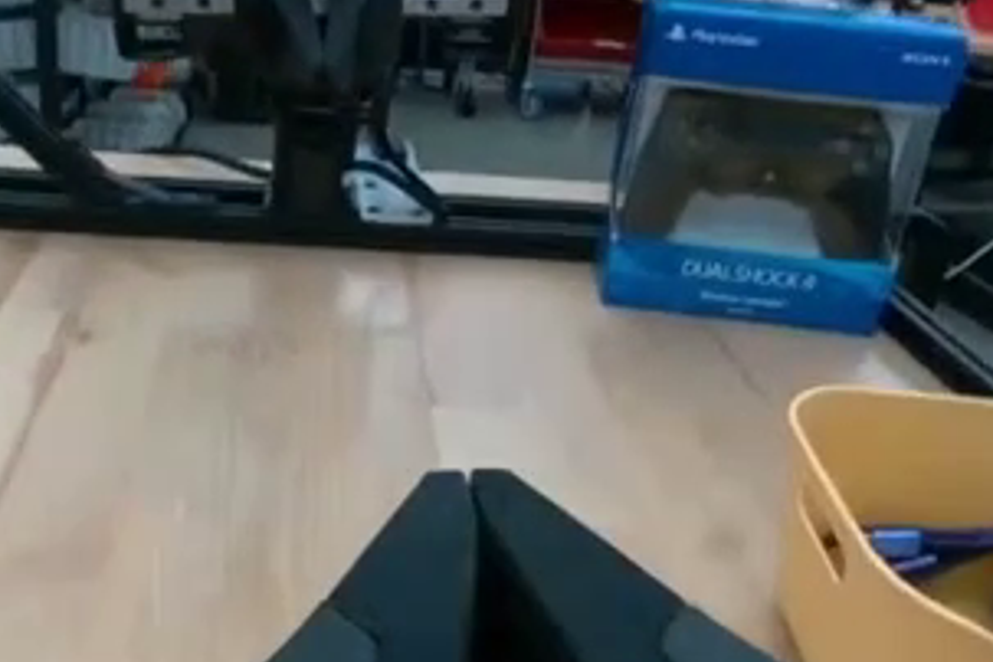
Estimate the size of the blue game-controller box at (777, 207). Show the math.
Real size: about 18.5 cm
Endpoints: (764, 320), (801, 7)
Size in the image = sqrt((801 - 764)^2 + (320 - 7)^2) = 315 px
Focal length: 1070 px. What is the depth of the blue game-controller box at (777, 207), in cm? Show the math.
Depth = focal length * real size / size in the image = 1070 * 18.5 / 315 = 62.8 cm
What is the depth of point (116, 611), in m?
0.379
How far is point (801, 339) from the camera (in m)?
0.642
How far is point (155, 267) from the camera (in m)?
0.668
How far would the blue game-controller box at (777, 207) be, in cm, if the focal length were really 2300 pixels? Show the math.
Depth = focal length * real size / size in the image = 2300 * 18.5 / 315 = 135.1 cm
